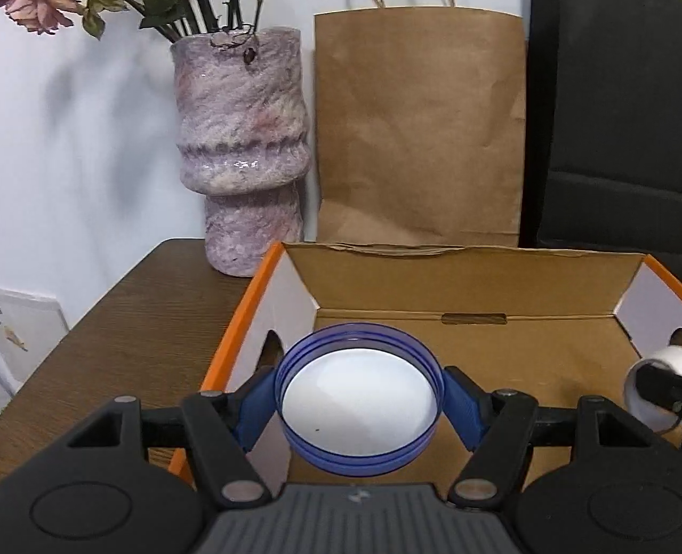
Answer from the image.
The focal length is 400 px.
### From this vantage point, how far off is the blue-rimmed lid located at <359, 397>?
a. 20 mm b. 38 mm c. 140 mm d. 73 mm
c. 140 mm

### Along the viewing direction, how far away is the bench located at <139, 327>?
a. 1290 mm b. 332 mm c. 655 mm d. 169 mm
b. 332 mm

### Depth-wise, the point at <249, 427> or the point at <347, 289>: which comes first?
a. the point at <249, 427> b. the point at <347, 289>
a. the point at <249, 427>

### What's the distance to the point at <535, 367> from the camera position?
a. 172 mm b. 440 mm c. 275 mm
c. 275 mm

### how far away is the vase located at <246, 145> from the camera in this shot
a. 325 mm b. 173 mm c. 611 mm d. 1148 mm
a. 325 mm

